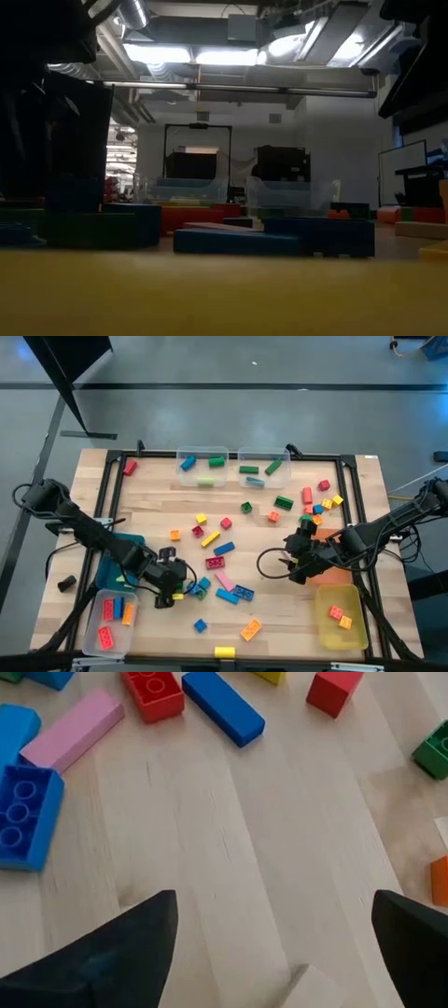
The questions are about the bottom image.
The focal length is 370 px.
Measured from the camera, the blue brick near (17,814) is 23.6 cm away.
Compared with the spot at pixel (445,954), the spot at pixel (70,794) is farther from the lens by 18.7 cm.
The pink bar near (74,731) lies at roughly 26.2 cm from the camera.
